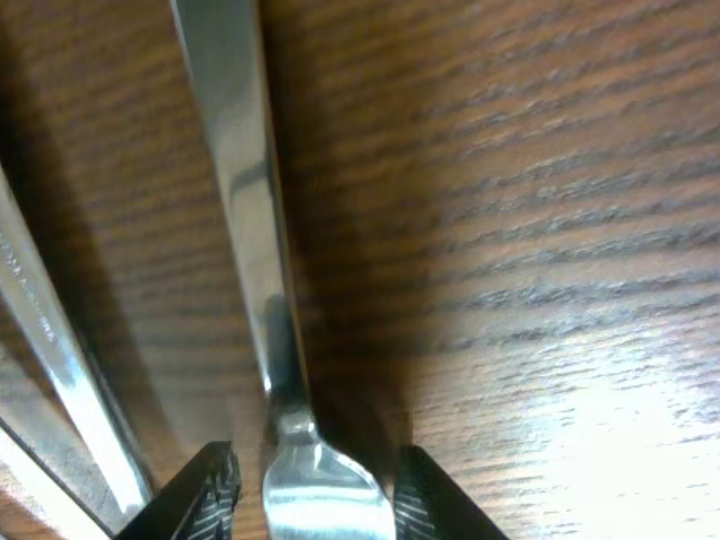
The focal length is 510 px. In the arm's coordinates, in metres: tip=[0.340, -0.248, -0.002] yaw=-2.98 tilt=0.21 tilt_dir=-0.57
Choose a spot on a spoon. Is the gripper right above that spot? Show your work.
Spoon: at (330, 514)
Spot straight below the gripper: (308, 466)
Offset right in the image ≈ 0.004 m
Offset up in the image ≈ -0.010 m
Image right, in the arm's axes = (cos(yaw), sin(yaw)) = (cos(-2.98), sin(-2.98)) = (-0.987, -0.161)
Image up, in the arm's axes = (-sin(yaw), cos(yaw)) = (0.161, -0.987)
Move = offset right · image right + offset up · image up = 0.004 · (-0.987, -0.161) + (-0.010) · (0.161, -0.987) = (-0.006, 0.009) m
Goal = tip + move = (0.340, -0.248) + (-0.006, 0.009) = (0.334, -0.239) m
Length of the move = √((-0.006)² + 0.009²) = 0.011 m
Lined up (within 0.02 m)? 0.011 < 0.02, so yes
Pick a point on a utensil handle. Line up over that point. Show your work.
Utensil handle: at (216, 22)
Spot straight below the gripper: (308, 466)
Offset right in the image ≈ -0.016 m
Offset up in the image ≈ 0.077 m
Image right, in the arm's axes = (cos(yaw), sin(yaw)) = (cos(-2.98), sin(-2.98)) = (-0.987, -0.161)
Image up, in the arm's axes = (-sin(yaw), cos(yaw)) = (0.161, -0.987)
Move = offset right · image right + offset up · image up = -0.016 · (-0.987, -0.161) + 0.077 · (0.161, -0.987) = (0.028, -0.073) m
Goal = tip + move = (0.340, -0.248) + (0.028, -0.073) = (0.368, -0.321) m
Length of the move = √(0.028² + (-0.073)²) = 0.078 m
Lined up to begin with (within 0.02 m)? 0.078 ≥ 0.02, so no
